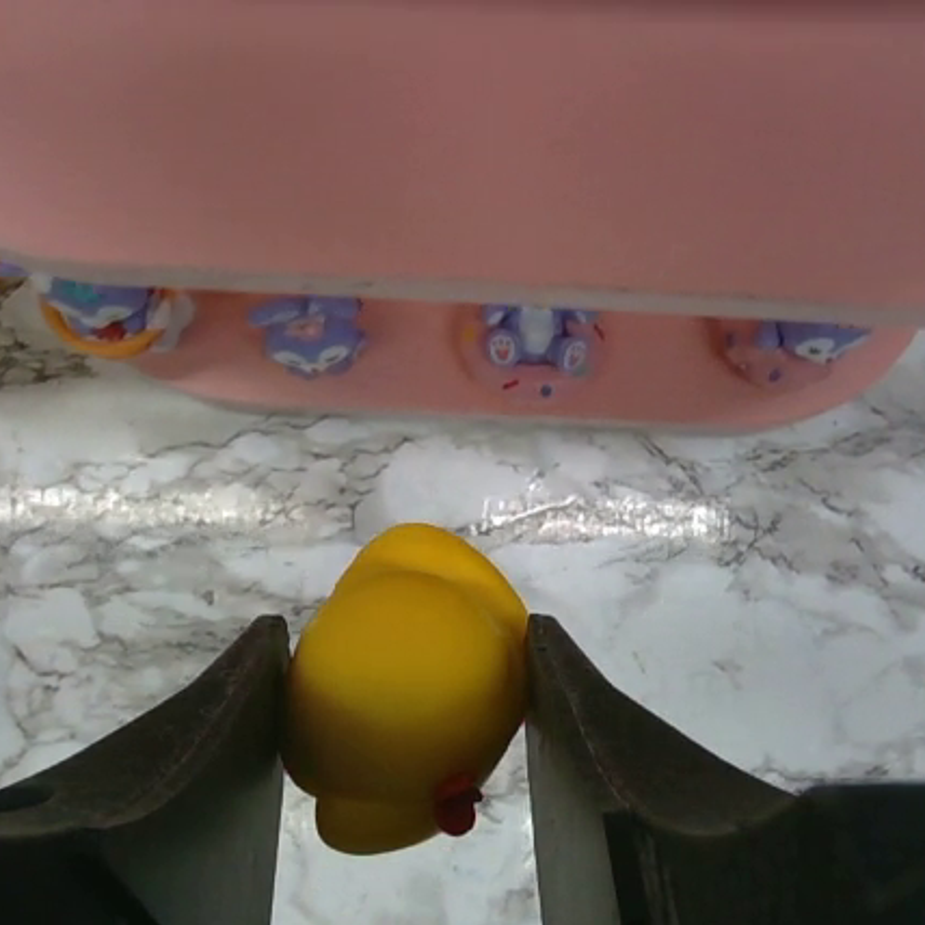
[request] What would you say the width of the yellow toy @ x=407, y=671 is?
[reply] 3.5 centimetres
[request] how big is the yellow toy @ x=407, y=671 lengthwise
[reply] 5.4 centimetres
